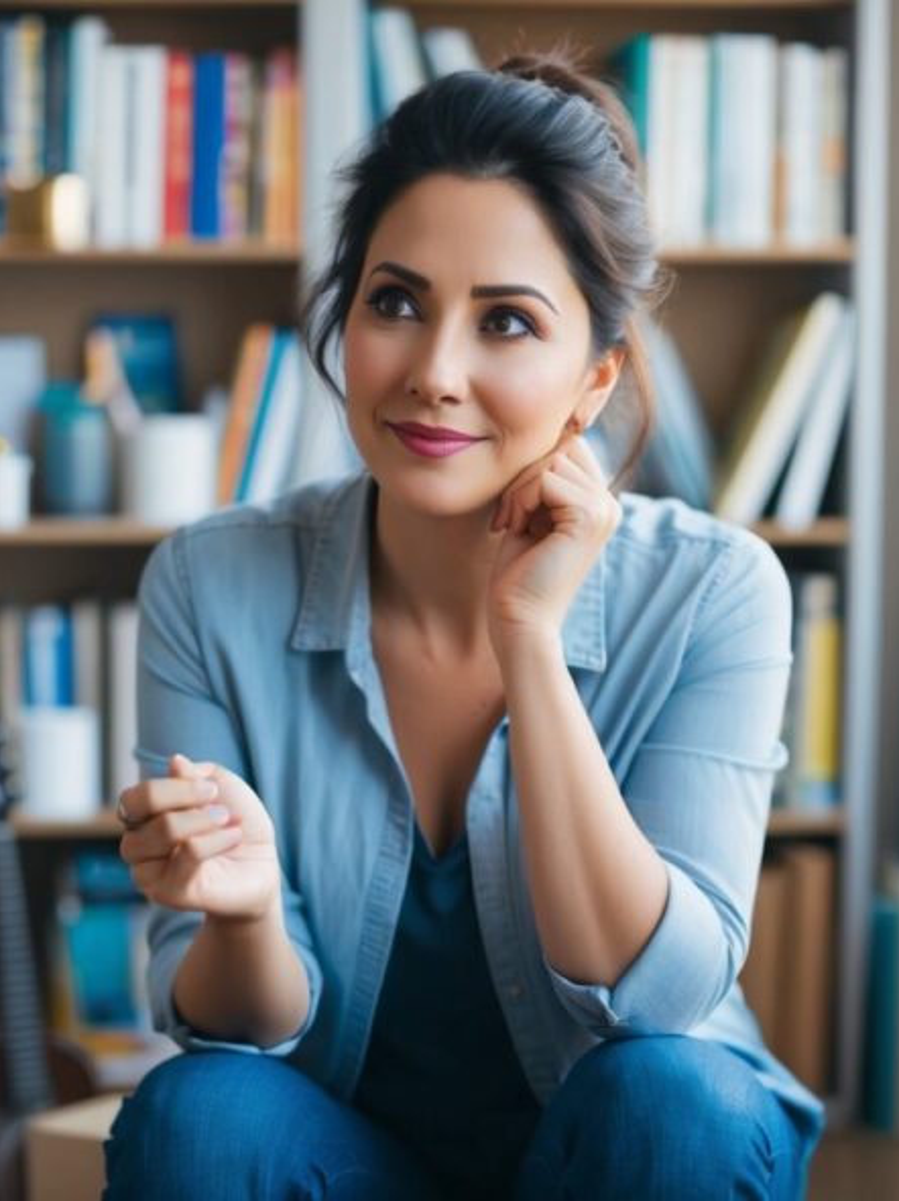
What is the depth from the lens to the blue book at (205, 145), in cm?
275.8
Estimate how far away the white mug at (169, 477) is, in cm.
276.0
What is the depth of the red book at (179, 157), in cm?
276.6
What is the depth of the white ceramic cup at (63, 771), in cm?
276.2
